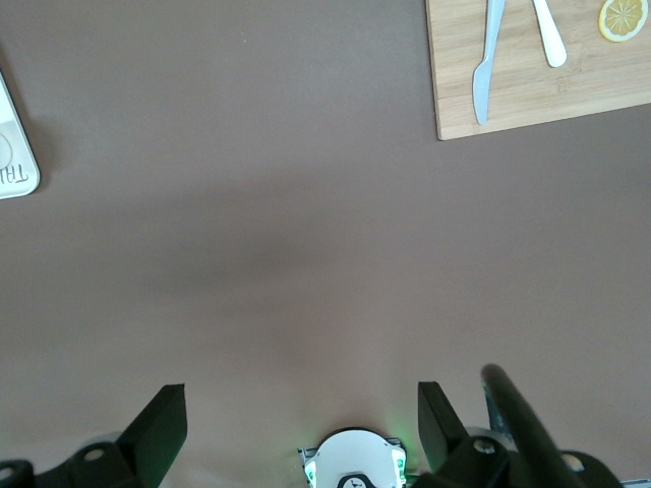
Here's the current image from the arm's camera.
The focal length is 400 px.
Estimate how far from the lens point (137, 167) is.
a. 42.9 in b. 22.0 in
b
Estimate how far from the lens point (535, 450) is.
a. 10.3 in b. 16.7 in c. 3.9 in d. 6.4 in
c
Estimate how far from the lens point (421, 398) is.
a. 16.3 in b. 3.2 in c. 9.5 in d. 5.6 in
d
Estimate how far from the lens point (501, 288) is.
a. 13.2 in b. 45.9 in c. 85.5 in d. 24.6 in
d
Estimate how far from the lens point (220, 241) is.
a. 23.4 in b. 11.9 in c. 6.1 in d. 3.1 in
a
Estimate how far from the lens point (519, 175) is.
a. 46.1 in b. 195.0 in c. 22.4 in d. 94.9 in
c
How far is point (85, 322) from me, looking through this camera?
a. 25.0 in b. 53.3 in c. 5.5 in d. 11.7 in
a
